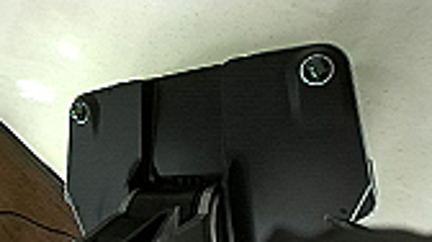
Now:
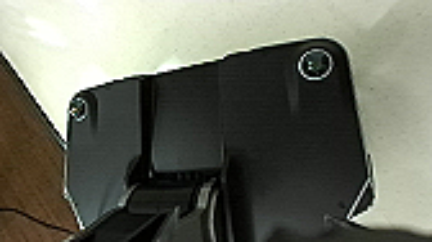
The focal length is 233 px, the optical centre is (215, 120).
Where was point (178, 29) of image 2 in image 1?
[154, 51]
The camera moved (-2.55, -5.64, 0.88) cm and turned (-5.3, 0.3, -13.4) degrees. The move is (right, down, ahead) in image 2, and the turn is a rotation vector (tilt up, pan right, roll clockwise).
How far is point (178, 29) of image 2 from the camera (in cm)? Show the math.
Match in image 1: (154, 51)
Lens distortion: small
Without the rotation = (154, 51) rotated by (5.3, -0.3, 13.4) degrees = (171, 14)
Parallax in y = 14 - 29 = -15 px
Pixels from centre = 14 - 120 = -106 px
Depth = (focal length * move down - pixels from centre * move ahead) / parallax = (233 * (-5.64) - (-106) * 0.88) / (-15) = (-1314.12 - (-93.28)) / (-15) = -1220.84 / (-15) = 81.4 cm
